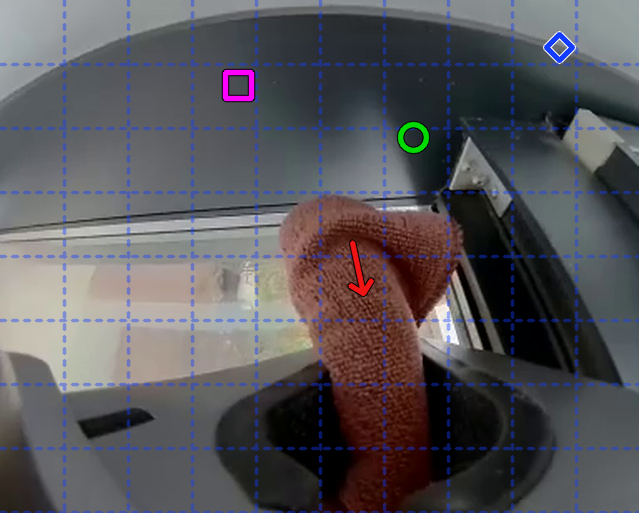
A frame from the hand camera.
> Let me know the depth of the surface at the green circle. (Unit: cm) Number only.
13.0
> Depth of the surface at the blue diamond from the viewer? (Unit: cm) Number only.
6.7
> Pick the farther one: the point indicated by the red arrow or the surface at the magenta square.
surface at the magenta square
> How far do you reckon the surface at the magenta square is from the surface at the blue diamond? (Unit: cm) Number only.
17.9
